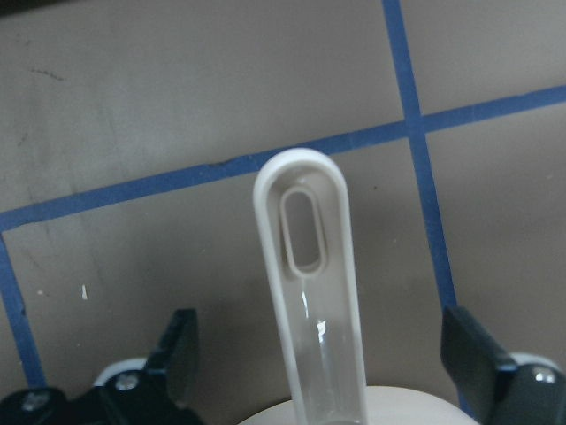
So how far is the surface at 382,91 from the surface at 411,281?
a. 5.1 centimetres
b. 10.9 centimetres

b

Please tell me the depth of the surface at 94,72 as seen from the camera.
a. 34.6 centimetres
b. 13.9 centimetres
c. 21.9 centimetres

c

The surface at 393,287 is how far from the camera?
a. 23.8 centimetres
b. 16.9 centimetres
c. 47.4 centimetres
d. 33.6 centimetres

a

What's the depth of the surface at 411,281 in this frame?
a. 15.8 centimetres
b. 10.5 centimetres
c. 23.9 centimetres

c

